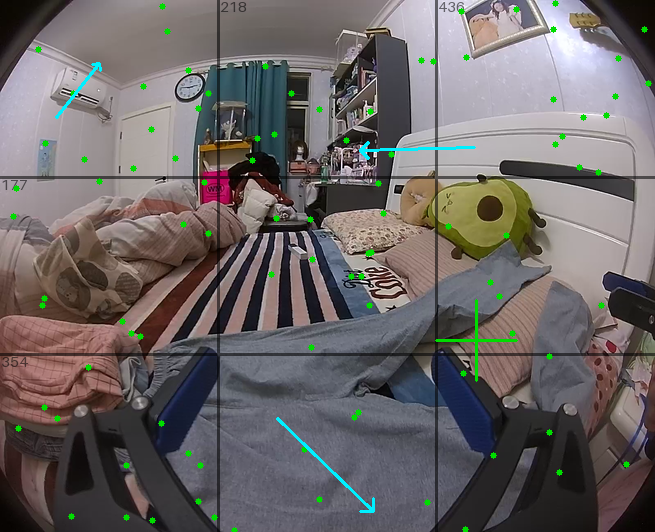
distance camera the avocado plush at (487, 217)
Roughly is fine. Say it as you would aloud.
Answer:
sixty centimetres
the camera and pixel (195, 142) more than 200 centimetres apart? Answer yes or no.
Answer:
yes
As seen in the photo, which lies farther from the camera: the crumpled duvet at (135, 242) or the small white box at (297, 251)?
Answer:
the small white box
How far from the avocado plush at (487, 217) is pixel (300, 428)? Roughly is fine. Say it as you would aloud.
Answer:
seventy centimetres
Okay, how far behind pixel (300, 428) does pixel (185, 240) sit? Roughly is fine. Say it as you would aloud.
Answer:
fifty centimetres
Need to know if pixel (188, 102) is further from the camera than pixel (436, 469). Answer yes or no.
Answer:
yes
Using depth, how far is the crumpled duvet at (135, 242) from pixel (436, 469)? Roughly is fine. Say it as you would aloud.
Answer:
eighty-five centimetres
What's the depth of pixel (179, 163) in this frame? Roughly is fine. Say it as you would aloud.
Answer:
two hundred fifty-one centimetres
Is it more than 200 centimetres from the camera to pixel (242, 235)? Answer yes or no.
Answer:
no
